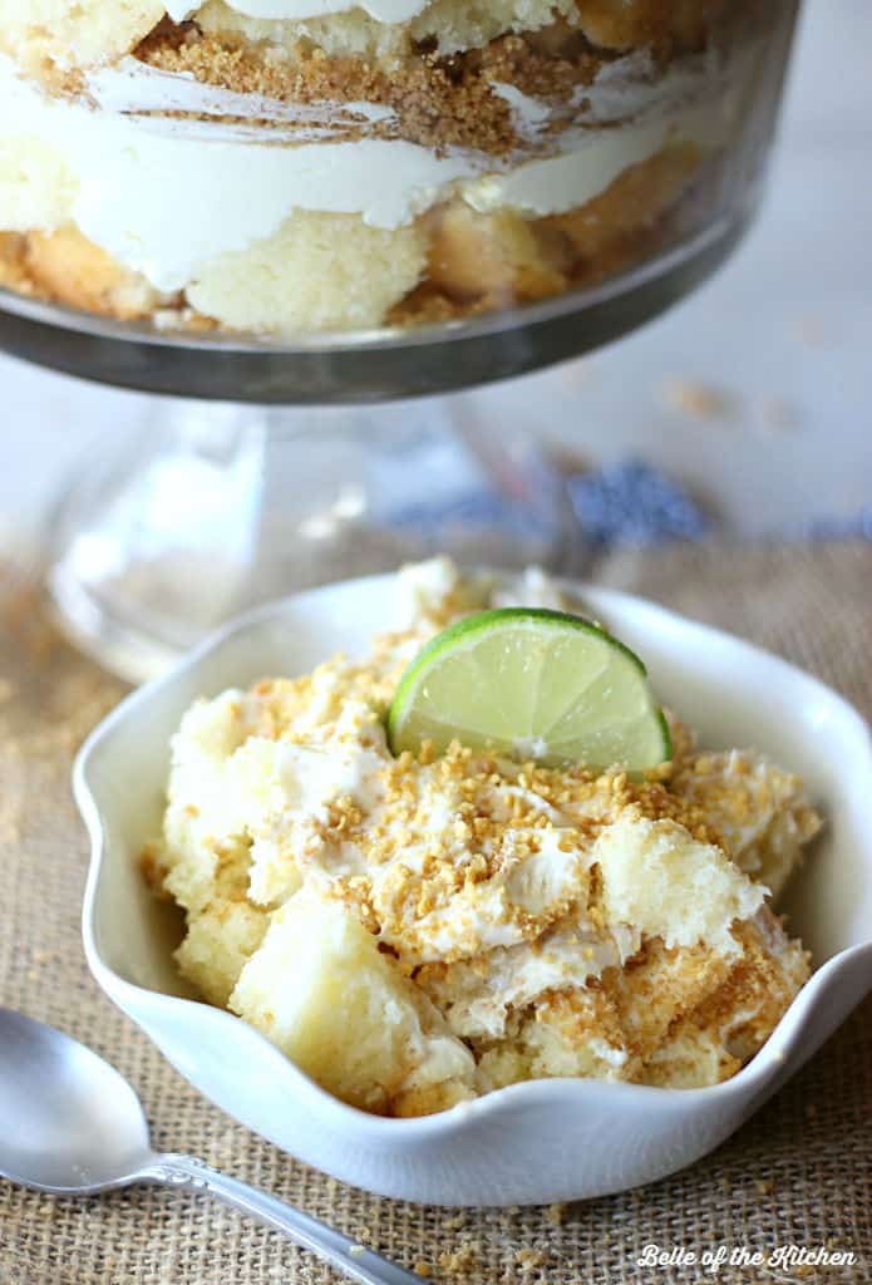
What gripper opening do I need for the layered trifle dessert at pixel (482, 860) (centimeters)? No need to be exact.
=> I'd estimate 11 centimeters.
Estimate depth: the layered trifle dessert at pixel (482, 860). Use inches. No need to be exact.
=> 15 inches, roughly.
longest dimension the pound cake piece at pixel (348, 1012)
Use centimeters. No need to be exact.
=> 4 centimeters or so.
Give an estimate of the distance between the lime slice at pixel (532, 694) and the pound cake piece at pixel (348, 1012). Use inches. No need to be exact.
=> It's about 3 inches.
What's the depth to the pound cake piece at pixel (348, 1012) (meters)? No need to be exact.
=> 0.37 meters.
